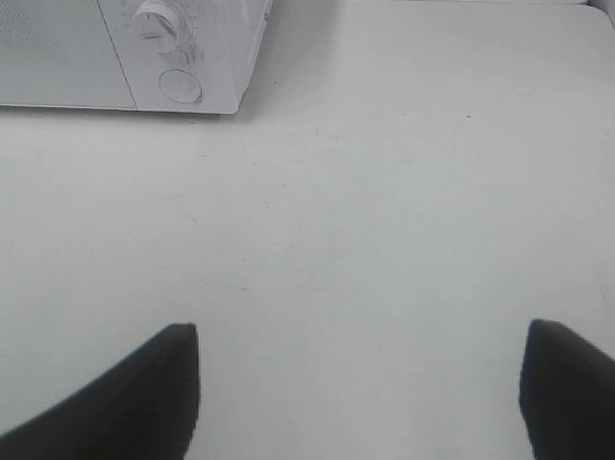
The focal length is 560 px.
The dial located at (159, 20): how far in front of the fingers, along the direction the hand points? A rough figure will do.
Answer: 0.36 metres
How far in the gripper's pointing direction does the round button located at (178, 85) lie beyond the fingertips? A rough figure will do.
Answer: 0.41 metres
Tell me the sideways offset of the dial located at (159, 20) relative to the end effector. A rough figure will do.
Answer: left by 0.15 metres
Which way to the round button located at (178, 85) from the tool tip, left or right?
Answer: left
on the wrist cam picture how far up or down is the dial located at (159, 20) from where the fingers aim
A rough figure will do.
Answer: up by 0.06 metres
